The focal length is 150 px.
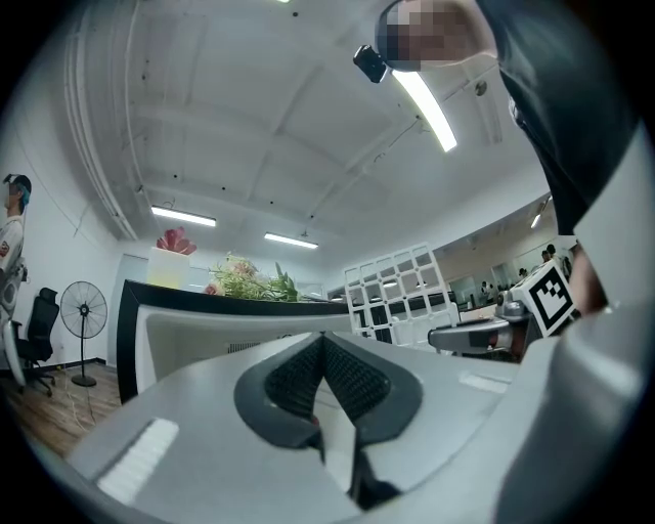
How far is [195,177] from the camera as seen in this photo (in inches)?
94.32

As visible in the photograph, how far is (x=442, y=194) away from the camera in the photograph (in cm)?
287.9

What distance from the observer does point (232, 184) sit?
2.81m

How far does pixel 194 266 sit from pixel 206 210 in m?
1.42

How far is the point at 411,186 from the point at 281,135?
2.86 metres

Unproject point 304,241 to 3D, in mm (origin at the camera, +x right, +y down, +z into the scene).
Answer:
(-516, -448, 3604)

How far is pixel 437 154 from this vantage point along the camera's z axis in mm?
2216

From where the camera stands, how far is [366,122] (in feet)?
6.55

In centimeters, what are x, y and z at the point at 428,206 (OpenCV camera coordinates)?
(239.7, -126.7, 314.8)

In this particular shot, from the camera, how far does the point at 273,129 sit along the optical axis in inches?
78.41

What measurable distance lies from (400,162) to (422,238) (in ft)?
5.78

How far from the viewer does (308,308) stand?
25.0 centimetres

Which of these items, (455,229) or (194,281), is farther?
(194,281)

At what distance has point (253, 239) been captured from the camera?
4.40m

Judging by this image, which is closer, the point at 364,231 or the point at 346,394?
the point at 346,394

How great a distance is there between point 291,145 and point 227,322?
3.04m

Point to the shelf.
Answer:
[398, 292]

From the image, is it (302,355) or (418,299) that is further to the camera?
(418,299)
